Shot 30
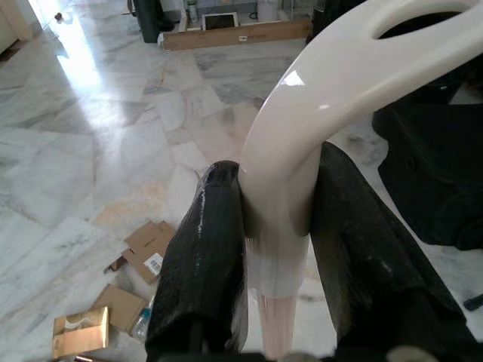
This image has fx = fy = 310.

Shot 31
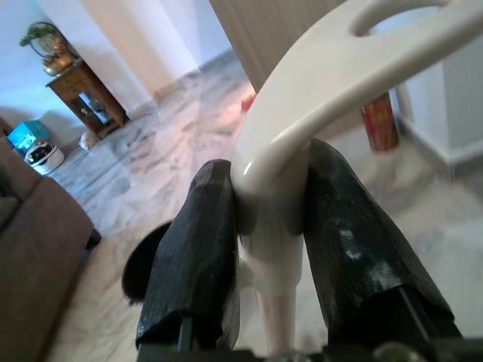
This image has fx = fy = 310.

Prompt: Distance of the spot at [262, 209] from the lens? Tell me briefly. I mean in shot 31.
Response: 0.078 meters from the camera.

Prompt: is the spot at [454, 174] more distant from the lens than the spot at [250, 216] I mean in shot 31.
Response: Yes.

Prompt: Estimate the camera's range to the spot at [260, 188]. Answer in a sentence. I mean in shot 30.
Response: It's about 0.072 meters away.

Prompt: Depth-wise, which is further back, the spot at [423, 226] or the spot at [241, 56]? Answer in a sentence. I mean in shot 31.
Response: The spot at [241, 56] is deeper.

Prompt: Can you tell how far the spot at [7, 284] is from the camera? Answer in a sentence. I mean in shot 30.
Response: I'd estimate 0.843 meters.

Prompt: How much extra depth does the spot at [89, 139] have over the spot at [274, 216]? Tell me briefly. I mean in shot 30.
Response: Estimated 1.222 meters.

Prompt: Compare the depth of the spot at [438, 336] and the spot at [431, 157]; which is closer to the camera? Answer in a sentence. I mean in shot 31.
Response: The spot at [438, 336] is closest.

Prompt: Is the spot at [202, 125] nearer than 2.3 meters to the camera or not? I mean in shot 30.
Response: Yes.

